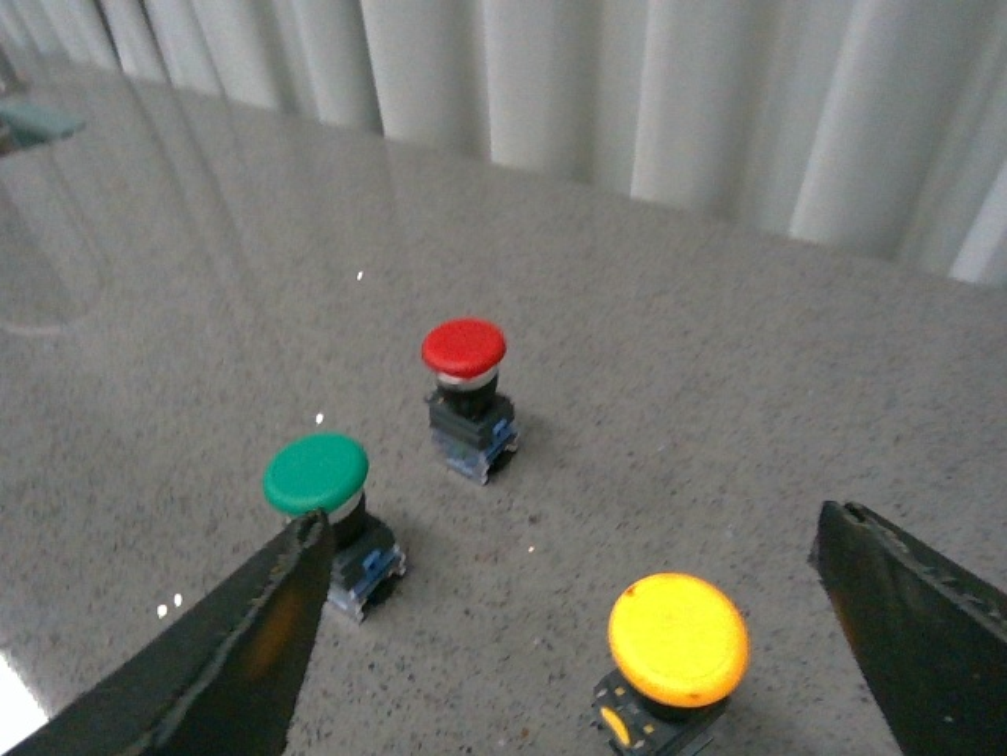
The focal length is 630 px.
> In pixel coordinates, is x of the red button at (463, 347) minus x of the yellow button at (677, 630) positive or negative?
negative
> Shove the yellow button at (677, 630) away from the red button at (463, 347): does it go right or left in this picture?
right
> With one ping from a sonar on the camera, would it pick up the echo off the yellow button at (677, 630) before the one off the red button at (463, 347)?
yes
